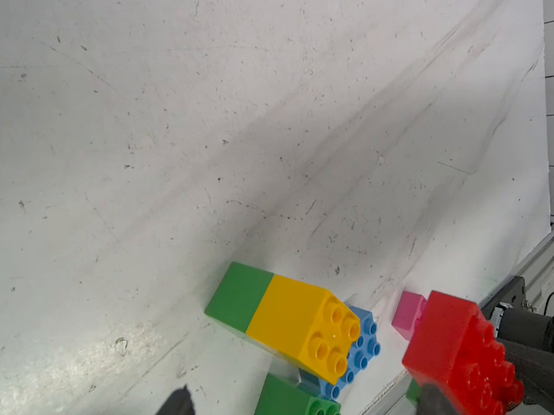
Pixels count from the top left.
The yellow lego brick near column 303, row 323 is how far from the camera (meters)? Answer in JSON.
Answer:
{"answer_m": 0.188}
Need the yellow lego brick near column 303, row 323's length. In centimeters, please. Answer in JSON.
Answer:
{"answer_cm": 4.7}
